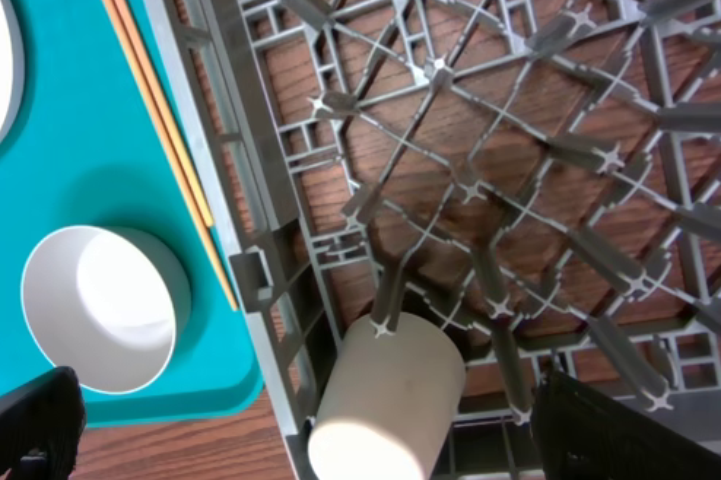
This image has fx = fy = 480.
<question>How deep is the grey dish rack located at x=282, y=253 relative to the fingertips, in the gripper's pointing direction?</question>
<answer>Roughly 169 millimetres ahead of the tips.</answer>
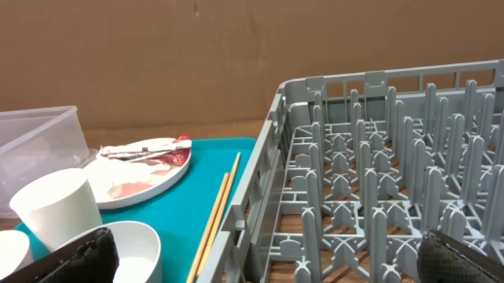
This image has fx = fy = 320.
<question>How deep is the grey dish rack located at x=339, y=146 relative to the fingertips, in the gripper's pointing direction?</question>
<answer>Roughly 342 millimetres ahead of the tips.</answer>
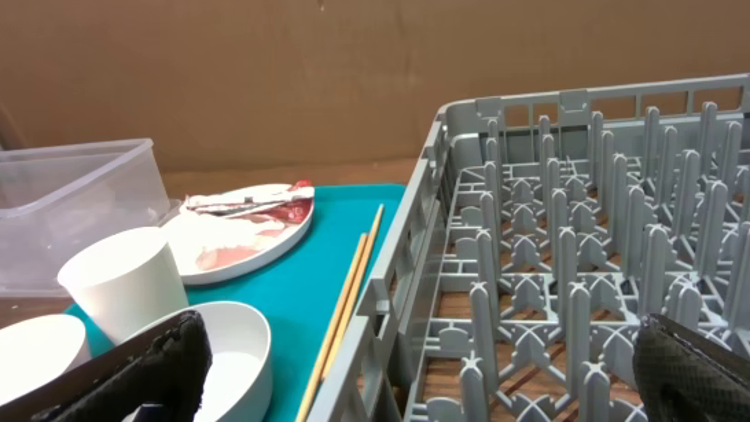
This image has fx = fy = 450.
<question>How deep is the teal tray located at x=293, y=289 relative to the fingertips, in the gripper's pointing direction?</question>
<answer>Roughly 258 millimetres ahead of the tips.</answer>
